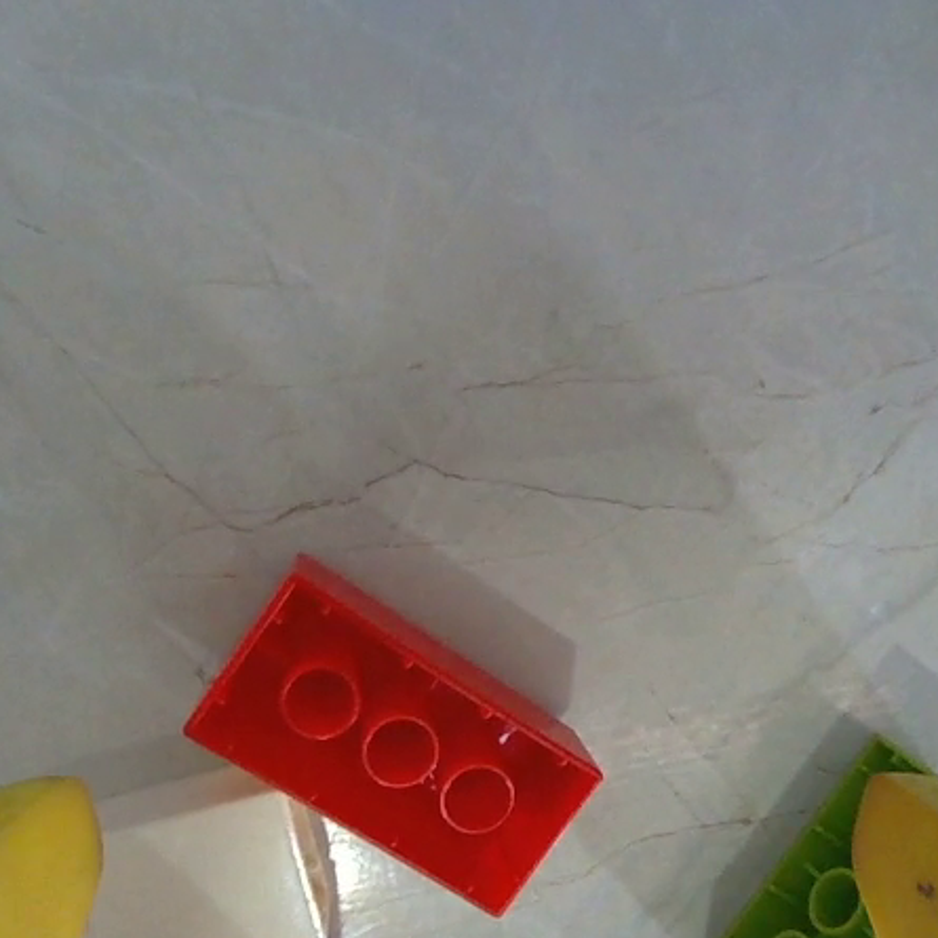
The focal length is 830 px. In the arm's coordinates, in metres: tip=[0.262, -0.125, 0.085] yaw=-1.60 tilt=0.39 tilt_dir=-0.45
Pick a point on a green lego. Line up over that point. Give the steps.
Green lego: at (797, 928)
Spot straight below the gripper: (427, 688)
Offset right in the picture ≈ 0.076 m
Offset up in the picture ≈ -0.060 m
Picture right, in the arm's axes = (cos(yaw), sin(yaw)) = (cos(-1.60), sin(-1.60)) = (-0.029, -1.000)
Picture up, in the arm's axes = (-sin(yaw), cos(yaw)) = (1.000, -0.029)
Move = offset right · picture right + offset up · picture up = 0.076 · (-0.029, -1.000) + (-0.060) · (1.000, -0.029) = (-0.062, -0.074) m
Goal = tip + move = (0.262, -0.125) + (-0.062, -0.074) = (0.200, -0.199) m
Distance to move = √((-0.062)² + (-0.074)²) = 0.097 m
Lined up already (within 0.02 m)? 0.097 ≥ 0.02, so no
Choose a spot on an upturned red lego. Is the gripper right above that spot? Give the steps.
Upturned red lego: at (393, 734)
Spot straight below the gripper: (427, 688)
Offset right in the picture ≈ -0.006 m
Offset up in the picture ≈ -0.008 m
Picture right, in the arm's axes = (cos(yaw), sin(yaw)) = (cos(-1.60), sin(-1.60)) = (-0.029, -1.000)
Picture up, in the arm's axes = (-sin(yaw), cos(yaw)) = (1.000, -0.029)
Move = offset right · picture right + offset up · picture up = -0.006 · (-0.029, -1.000) + (-0.008) · (1.000, -0.029) = (-0.008, 0.006) m
Goal = tip + move = (0.262, -0.125) + (-0.008, 0.006) = (0.254, -0.119) m
Distance to move = √((-0.008)² + 0.006²) = 0.010 m
Lined up (within 0.02 m)? 0.010 < 0.02, so yes
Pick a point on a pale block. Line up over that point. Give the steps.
Pale block: at (207, 875)
Spot straight below the gripper: (427, 688)
Offset right in the picture ≈ -0.039 m
Offset up in the picture ≈ -0.034 m
Picture right, in the arm's axes = (cos(yaw), sin(yaw)) = (cos(-1.60), sin(-1.60)) = (-0.029, -1.000)
Picture up, in the arm's axes = (-sin(yaw), cos(yaw)) = (1.000, -0.029)
Move = offset right · picture right + offset up · picture up = -0.039 · (-0.029, -1.000) + (-0.034) · (1.000, -0.029) = (-0.033, 0.040) m
Goal = tip + move = (0.262, -0.125) + (-0.033, 0.040) = (0.229, -0.085) m
Distance to move = √((-0.033)² + 0.040²) = 0.052 m
Lined up already (within 0.02 m)? 0.052 ≥ 0.02, so no
